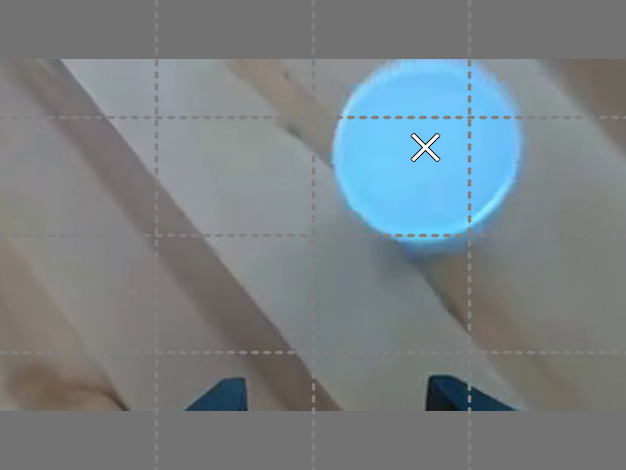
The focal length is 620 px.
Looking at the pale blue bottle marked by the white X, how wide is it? 27 mm
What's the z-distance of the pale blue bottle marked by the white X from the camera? 89 mm
